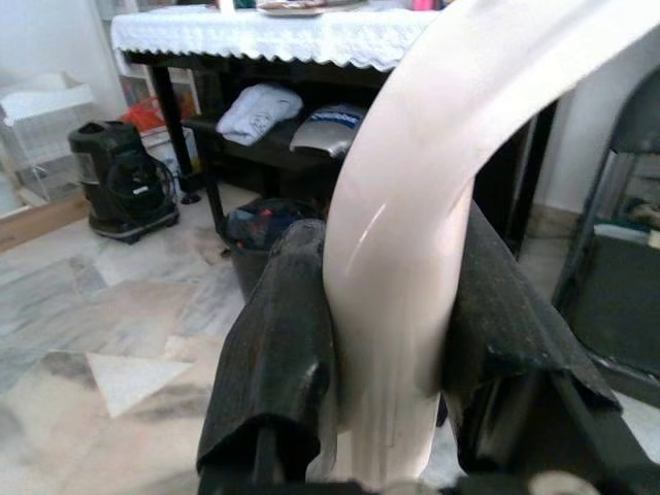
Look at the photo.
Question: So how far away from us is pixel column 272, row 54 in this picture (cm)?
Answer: Somewhere near 108.1cm.

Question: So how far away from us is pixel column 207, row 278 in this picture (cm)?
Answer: Somewhere near 129.1cm.

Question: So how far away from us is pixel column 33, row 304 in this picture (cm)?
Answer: Somewhere near 123.3cm.

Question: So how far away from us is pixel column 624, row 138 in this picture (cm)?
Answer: Somewhere near 71.9cm.

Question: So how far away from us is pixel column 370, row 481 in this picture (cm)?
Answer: Somewhere near 8.2cm.

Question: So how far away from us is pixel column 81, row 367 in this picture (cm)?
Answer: Somewhere near 102.2cm.

